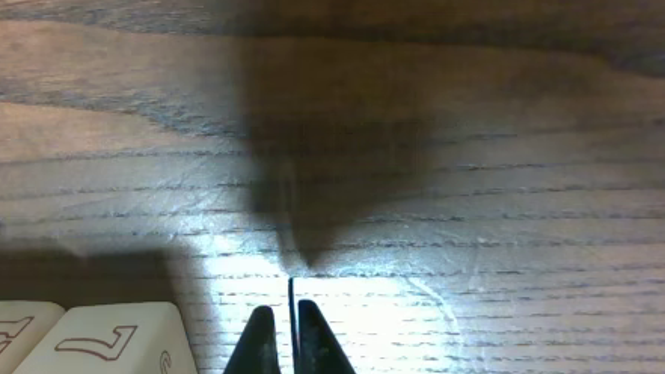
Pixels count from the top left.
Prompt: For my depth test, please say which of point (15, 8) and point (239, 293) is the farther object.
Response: Point (239, 293).

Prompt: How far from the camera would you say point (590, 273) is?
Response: ~106 mm.

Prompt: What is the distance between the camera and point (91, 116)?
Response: ~98 mm.

